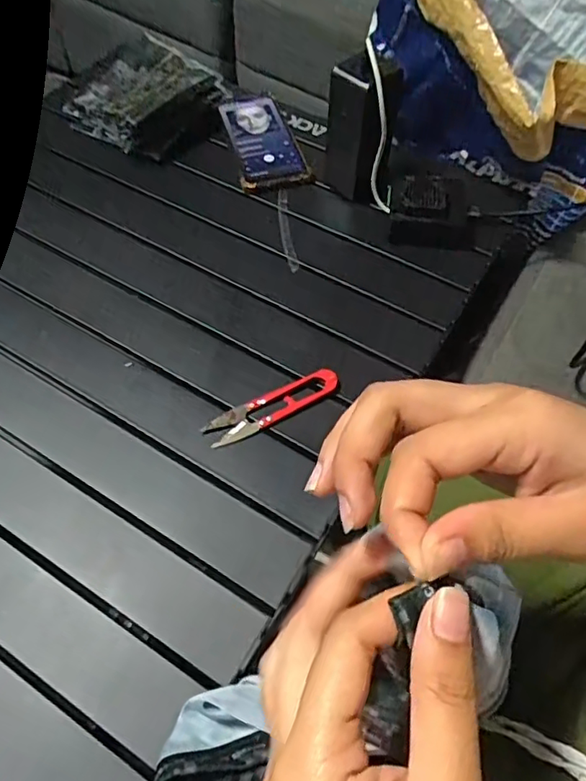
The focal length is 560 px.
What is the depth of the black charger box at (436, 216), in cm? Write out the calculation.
Edge pixels: (389, 227), (474, 226)
Real size ~ 8.7 cm
Apparent size = sqrt((474 - 389)**2 + (227 - 226)**2) = 85 px
Distance = focal length * real size / apparent size = 560 * 8.7 / 85 = 57.3 cm
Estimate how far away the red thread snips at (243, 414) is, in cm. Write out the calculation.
Edge pixels: (203, 434), (336, 374)
Real size ~ 12.3 cm
Apparent size = sqrt((336 - 203)**2 + (434 - 374)**2) = 146 px
Distance = focal length * real size / apparent size = 560 * 12.3 / 146 = 47.2 cm
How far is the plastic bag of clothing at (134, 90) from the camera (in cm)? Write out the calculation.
Edge pixels: (91, 66), (207, 133)
Real size ~ 15.9 cm
Apparent size = sqrt((207 - 91)**2 + (133 - 66)**2) = 134 px
Distance = focal length * real size / apparent size = 560 * 15.9 / 134 = 66.4 cm
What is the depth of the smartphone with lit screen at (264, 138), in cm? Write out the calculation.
Edge pixels: (251, 97), (279, 187)
Real size ~ 11.1 cm
Apparent size = sqrt((279 - 251)**2 + (187 - 97)**2) = 94 px
Distance = focal length * real size / apparent size = 560 * 11.1 / 94 = 66.1 cm
